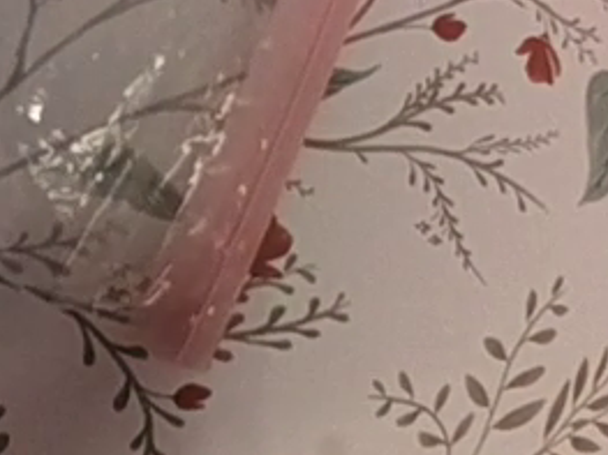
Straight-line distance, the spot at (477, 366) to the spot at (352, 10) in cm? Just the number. 7.7
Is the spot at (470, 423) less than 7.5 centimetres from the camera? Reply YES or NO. NO
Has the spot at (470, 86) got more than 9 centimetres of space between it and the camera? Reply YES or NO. YES
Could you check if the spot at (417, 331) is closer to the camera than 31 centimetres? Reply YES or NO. YES
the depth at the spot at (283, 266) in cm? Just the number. 14.8
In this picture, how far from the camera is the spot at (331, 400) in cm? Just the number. 14.9
